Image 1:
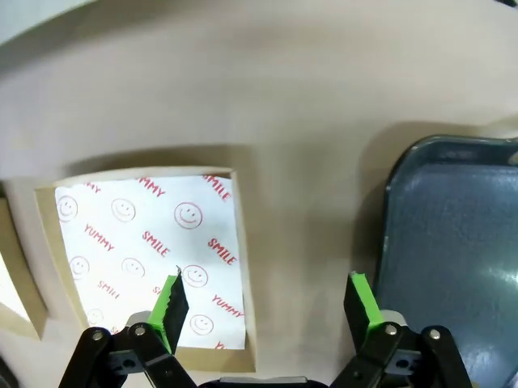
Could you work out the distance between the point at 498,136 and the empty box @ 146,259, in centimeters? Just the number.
25.6
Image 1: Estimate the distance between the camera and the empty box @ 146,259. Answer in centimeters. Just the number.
18.7
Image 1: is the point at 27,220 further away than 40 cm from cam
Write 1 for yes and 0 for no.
0
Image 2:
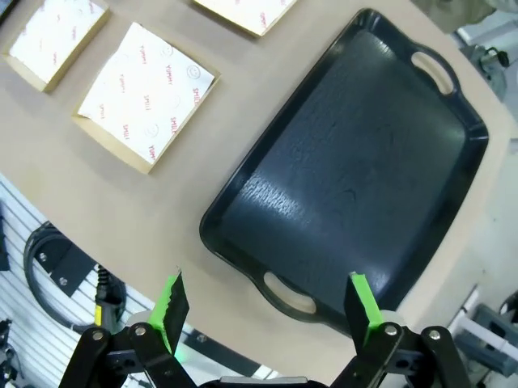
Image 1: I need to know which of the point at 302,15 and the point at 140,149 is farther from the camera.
point at 140,149
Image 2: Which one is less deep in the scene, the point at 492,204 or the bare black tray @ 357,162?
bare black tray @ 357,162
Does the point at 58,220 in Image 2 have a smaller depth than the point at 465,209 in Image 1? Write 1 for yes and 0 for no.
0
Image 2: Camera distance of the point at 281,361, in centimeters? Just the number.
37.5
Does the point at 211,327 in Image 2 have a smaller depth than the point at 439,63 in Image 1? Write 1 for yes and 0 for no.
0
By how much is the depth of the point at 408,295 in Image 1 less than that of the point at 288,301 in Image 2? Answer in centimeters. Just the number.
16.7
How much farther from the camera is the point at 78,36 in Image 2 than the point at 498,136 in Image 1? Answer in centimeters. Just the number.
15.8
